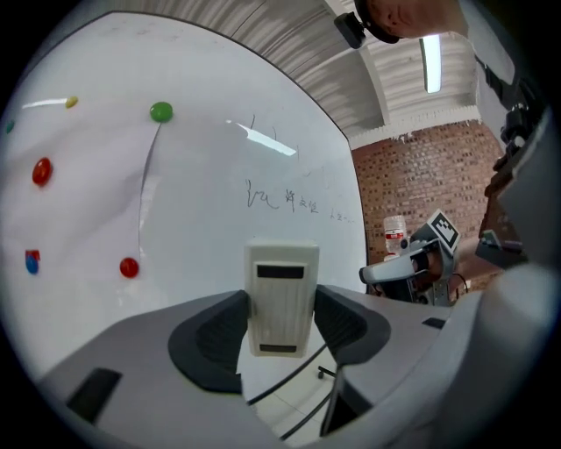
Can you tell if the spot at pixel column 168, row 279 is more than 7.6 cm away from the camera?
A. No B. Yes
B
